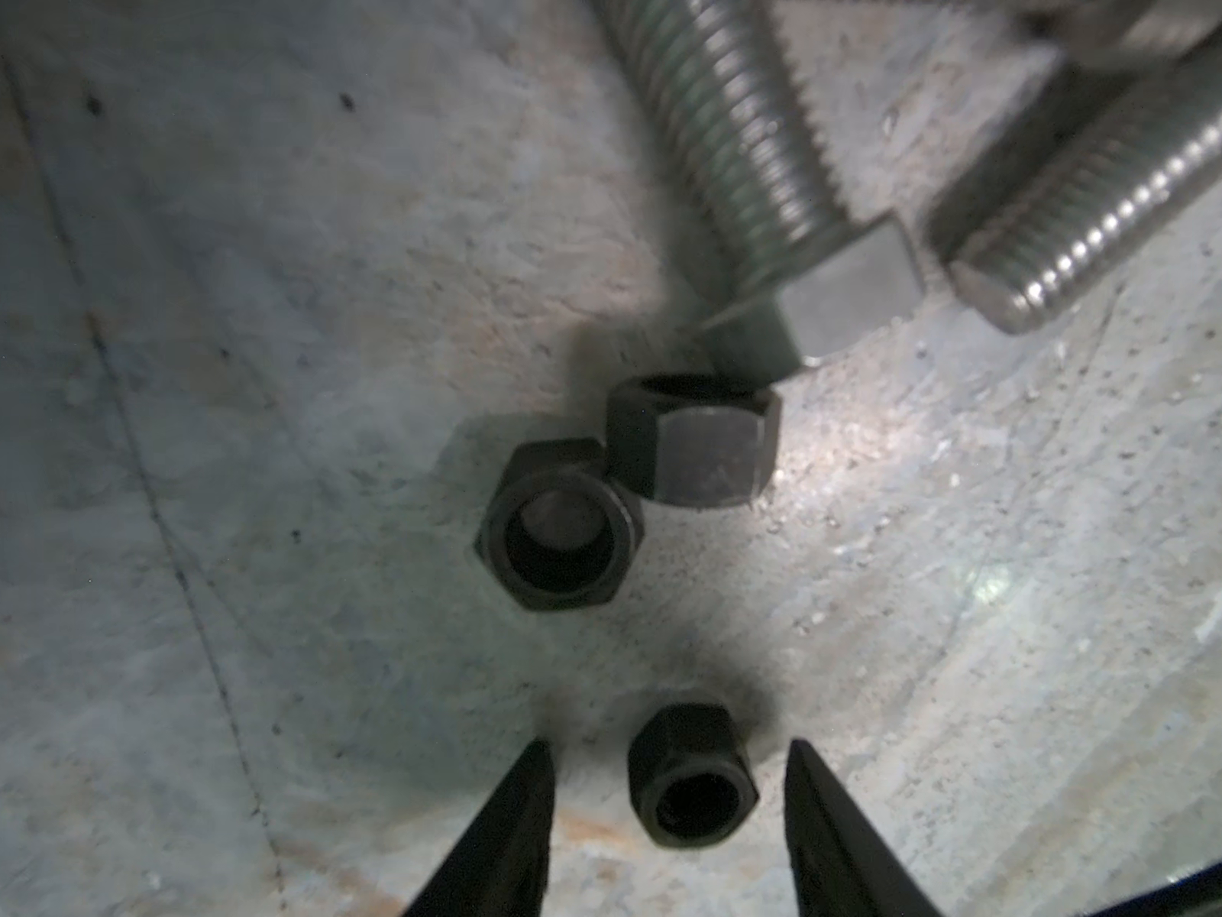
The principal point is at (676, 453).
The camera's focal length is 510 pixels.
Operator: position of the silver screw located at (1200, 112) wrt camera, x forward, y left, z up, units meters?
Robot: [0.057, -0.060, 0.037]
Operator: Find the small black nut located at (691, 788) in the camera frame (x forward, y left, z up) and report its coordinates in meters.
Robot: [0.092, -0.004, -0.053]
